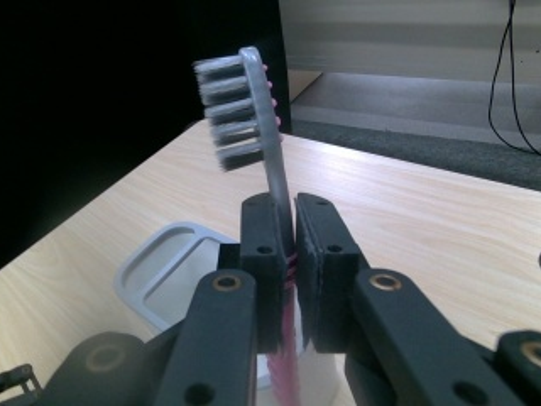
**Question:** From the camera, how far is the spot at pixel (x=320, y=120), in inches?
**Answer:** Depth: 70.4 inches.

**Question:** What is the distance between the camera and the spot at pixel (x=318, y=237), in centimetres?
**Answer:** About 8.4 centimetres.

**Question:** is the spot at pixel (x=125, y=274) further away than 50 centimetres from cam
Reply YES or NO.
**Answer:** NO

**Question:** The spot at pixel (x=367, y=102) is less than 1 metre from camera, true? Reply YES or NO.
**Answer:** NO

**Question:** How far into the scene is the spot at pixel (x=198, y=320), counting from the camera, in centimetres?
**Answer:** It's roughly 6.0 centimetres from the lens.

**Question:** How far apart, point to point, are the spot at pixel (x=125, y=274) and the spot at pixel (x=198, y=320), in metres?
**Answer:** The distance is about 0.228 metres.

